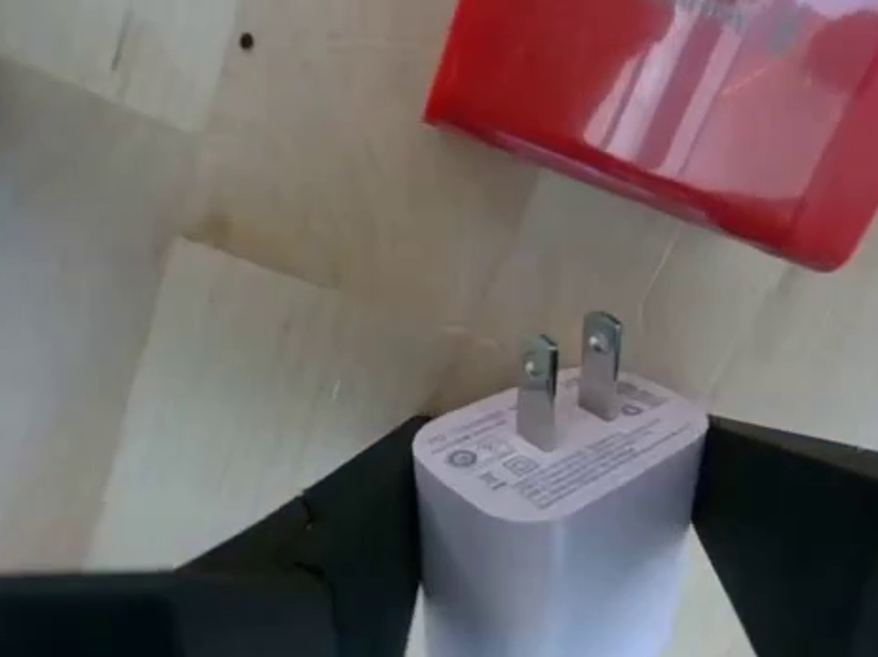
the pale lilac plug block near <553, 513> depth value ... 3 inches
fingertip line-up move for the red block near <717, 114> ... 0 inches right and 2 inches up
